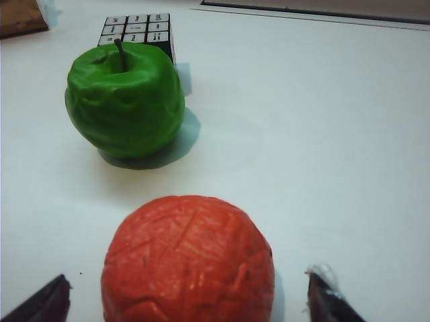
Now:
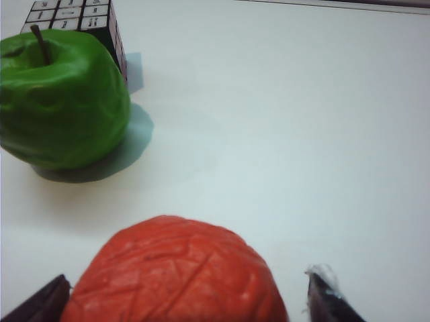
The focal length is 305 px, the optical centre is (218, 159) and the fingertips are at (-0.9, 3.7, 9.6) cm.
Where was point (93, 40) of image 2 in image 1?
[161, 52]
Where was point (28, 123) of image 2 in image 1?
[110, 116]
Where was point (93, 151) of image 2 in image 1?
[154, 143]
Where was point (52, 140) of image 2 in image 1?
[125, 131]
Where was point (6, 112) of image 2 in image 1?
[94, 107]
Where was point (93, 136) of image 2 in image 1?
[156, 130]
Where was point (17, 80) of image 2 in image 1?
[104, 82]
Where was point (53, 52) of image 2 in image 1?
[130, 61]
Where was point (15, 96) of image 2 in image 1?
[103, 95]
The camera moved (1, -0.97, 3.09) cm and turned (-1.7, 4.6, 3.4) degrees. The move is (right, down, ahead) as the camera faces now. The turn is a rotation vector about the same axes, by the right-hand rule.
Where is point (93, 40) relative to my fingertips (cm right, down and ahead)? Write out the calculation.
Match in image 1: (161, 52)
Lens distortion: small
Corrected for the turn = (161, 52) rotated by (1.7, -4.6, -3.4) degrees = (128, 44)
Parallax in x = 128 − 93 = 35 px
Pixels from centre = 128 − 218 = -90 px
Depth = (focal length × move right − pixels from centre × move ahead) / parallax = (305 × 1 − (-90) × 3.09) / 35 = (305 − (-278.1)) / 35 = 583.1 / 35 = 16.7 cm
Right of the camera = (x − centre x) × depth / focal length = (93 − 218) × 16.7 / 305 = -6.8 cm
Down from the camera = (y − centre y) × depth / focal length = (40 − 159) × 16.7 / 305 = -6.5 cm
Offset = (right, down, depth) − fingertips = (-6.8, -6.5, 16.7) − (-0.9, 3.7, 9.6) = (-5.9, -10.2, 7.1) cm
Is that point where the fingertips would close? no
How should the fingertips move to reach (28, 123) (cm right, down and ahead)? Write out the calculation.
Match in image 1: (110, 116)
Lens distortion: small
Corrected for the turn = (110, 116) rotated by (1.7, -4.6, -3.4) degrees = (78, 113)
Parallax in x = 78 − 28 = 50 px
Pixels from centre = 78 − 218 = -140 px
Depth = (focal length × move right − pixels from centre × move ahead) / parallax = (305 × 1 − (-140) × 3.09) / 50 = (305 − (-432.6)) / 50 = 737.6 / 50 = 14.8 cm
Right of the camera = (x − centre x) × depth / focal length = (28 − 218) × 14.8 / 305 = -9.2 cm
Down from the camera = (y − centre y) × depth / focal length = (123 − 159) × 14.8 / 305 = -1.7 cm
Offset = (right, down, depth) − fingertips = (-9.2, -1.7, 14.8) − (-0.9, 3.7, 9.6) = (-8.3, -5.4, 5.2) cm
Is that point where the fingertips would close? no
